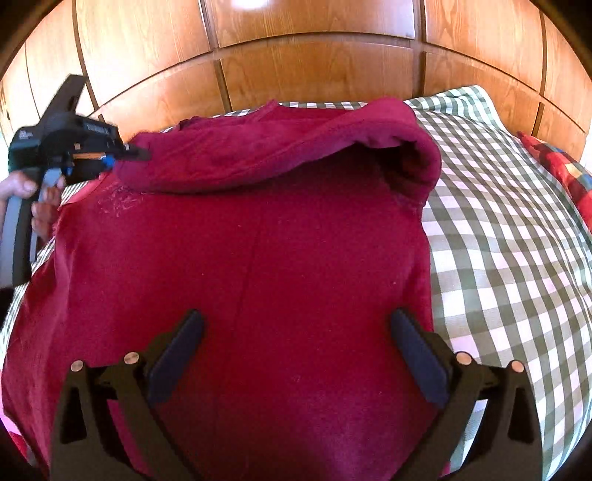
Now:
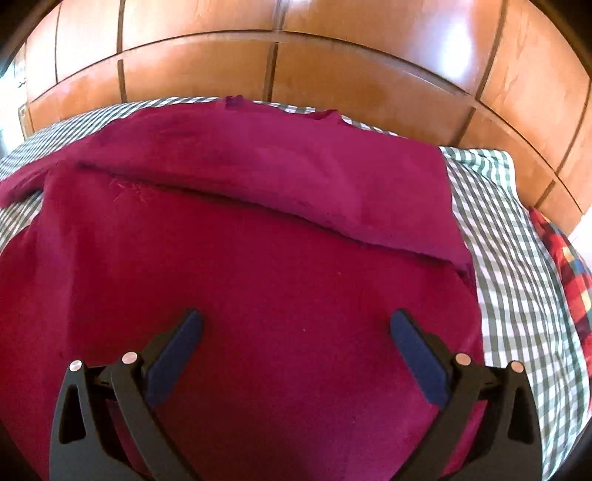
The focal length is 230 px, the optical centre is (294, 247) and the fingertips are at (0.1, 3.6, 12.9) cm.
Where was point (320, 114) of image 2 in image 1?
[263, 109]
